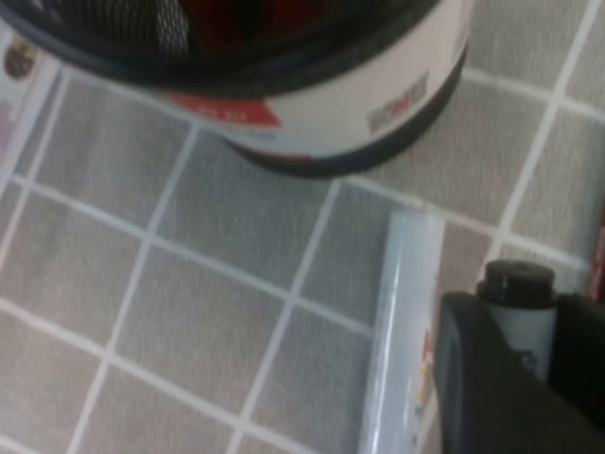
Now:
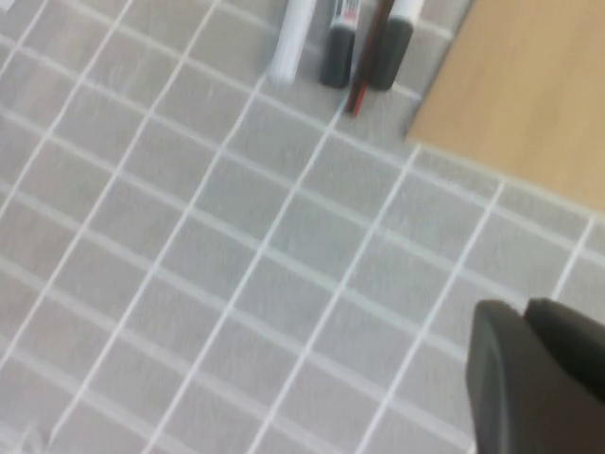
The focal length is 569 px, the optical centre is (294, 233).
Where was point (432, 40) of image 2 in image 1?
out of view
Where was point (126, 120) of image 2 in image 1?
out of view
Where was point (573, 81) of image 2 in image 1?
out of view
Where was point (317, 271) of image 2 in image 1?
out of view
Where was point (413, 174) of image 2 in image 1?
out of view
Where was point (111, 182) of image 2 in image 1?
out of view
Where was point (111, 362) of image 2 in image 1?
out of view
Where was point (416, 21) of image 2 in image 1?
out of view
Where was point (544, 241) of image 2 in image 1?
out of view
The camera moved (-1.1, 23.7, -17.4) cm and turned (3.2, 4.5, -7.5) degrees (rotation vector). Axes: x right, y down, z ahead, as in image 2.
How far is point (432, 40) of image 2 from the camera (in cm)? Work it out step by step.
In image 1: out of view, so can't triangulate
Depth ≈ 32.7 cm
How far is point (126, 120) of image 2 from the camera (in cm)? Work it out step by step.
In image 1: out of view, so can't triangulate
Depth ≈ 34.3 cm
